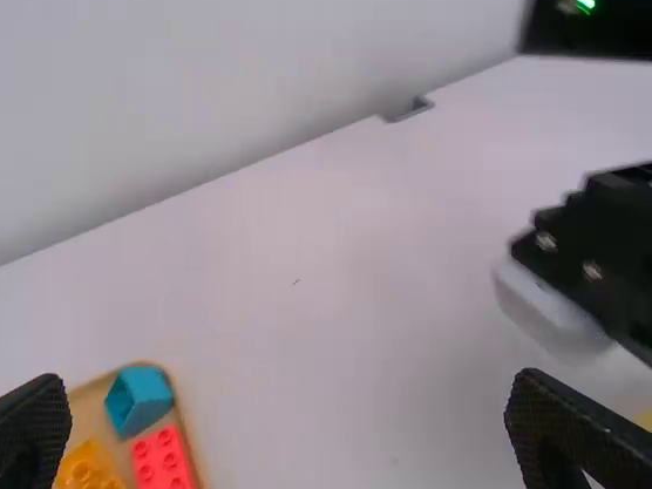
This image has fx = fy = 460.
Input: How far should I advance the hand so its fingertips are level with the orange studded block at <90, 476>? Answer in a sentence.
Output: Along the tool axis, the orange studded block at <90, 476> sits beyond the tool tip by 11.1 centimeters.
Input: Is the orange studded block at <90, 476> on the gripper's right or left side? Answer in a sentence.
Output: The orange studded block at <90, 476> is positioned to the gripper's left.
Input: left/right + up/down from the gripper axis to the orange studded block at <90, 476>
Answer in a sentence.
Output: Move the gripper 11.9 centimeters to the left and 18.2 centimeters down.
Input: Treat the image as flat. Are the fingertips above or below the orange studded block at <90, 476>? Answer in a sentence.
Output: The fingertips appear above the orange studded block at <90, 476> in the image.
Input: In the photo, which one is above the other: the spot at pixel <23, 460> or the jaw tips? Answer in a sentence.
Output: The jaw tips appear above the spot at pixel <23, 460> in the photo.
